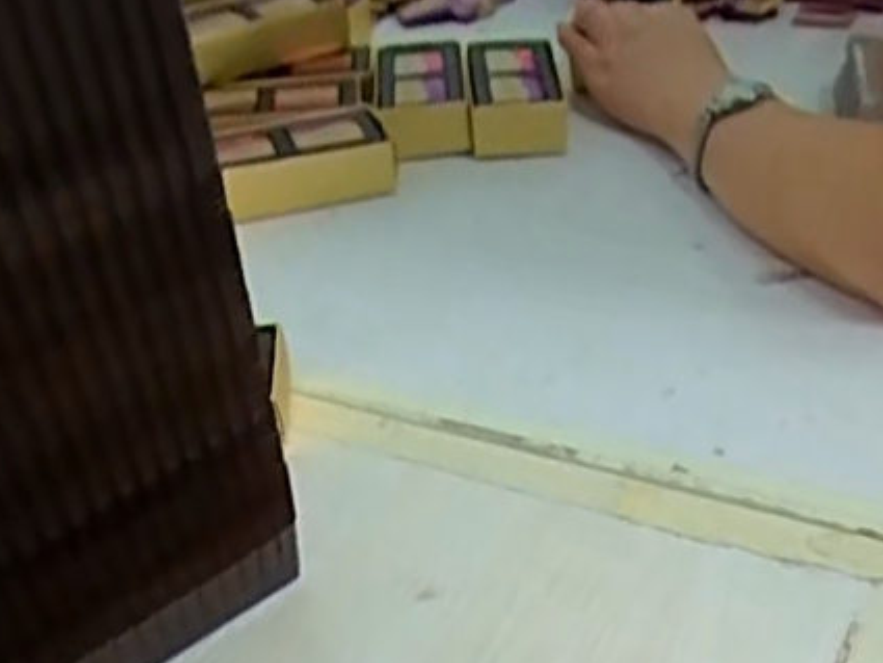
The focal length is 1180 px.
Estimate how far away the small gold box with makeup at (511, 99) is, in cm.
73.2
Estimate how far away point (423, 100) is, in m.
0.722
